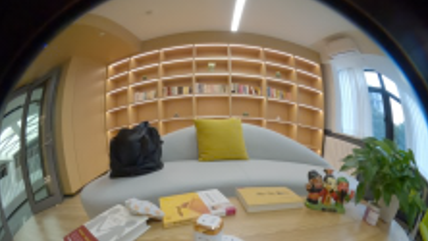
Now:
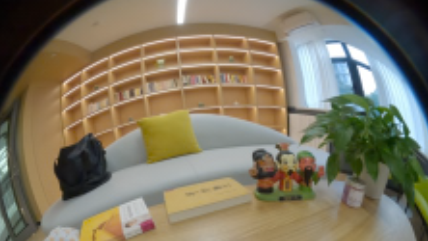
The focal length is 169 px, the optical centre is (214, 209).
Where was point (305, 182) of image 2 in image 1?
[340, 200]
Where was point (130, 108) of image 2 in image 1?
[176, 105]
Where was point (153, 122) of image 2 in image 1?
[208, 124]
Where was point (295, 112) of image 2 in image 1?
[331, 136]
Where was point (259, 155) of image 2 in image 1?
[313, 175]
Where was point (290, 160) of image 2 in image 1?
[333, 182]
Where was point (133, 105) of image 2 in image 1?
[181, 102]
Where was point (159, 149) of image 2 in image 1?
[211, 150]
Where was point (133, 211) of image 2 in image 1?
[214, 198]
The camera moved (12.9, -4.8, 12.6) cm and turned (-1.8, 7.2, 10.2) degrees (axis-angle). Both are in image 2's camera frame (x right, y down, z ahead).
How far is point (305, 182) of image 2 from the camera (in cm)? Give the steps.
In image 1: (340, 200)
Lens distortion: too large to triangulate
Depth by eye ≈ 39.6 cm
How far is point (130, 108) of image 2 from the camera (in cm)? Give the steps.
In image 1: (176, 105)
Lens distortion: too large to triangulate
Depth by eye ≈ 206.2 cm
